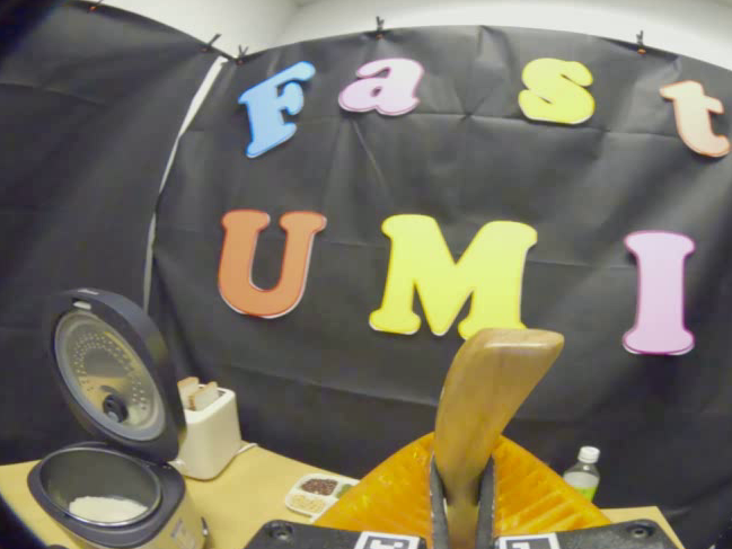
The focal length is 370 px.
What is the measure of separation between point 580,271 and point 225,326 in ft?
2.963

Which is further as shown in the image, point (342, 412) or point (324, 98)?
point (324, 98)

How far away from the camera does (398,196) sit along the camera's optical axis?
86.6 centimetres

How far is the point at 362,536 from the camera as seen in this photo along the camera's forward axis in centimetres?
6.0

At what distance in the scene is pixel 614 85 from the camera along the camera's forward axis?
2.286ft

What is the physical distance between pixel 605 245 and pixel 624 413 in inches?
17.26

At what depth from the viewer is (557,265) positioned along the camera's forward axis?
71.2cm

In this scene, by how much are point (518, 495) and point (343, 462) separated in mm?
879

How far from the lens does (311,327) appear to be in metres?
0.879

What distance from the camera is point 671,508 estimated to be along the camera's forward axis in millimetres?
477

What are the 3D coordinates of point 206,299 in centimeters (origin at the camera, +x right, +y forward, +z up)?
(-45.8, 96.5, -7.1)

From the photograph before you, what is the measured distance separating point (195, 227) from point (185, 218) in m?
0.057

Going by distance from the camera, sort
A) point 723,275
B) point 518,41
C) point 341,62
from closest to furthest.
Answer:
1. point 723,275
2. point 518,41
3. point 341,62

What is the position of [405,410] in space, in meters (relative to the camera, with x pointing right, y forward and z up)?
(0.080, 0.785, -0.356)

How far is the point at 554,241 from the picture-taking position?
725mm

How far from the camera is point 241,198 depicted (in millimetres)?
1008

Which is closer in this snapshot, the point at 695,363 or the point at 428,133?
the point at 695,363

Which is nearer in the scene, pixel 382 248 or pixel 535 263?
pixel 535 263

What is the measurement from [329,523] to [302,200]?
0.941 m

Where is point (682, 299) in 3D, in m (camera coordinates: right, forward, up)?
(0.679, 0.569, -0.053)

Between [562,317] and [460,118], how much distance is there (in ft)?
1.997

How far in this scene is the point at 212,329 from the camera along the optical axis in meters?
0.948

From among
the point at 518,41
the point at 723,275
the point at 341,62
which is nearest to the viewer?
the point at 723,275
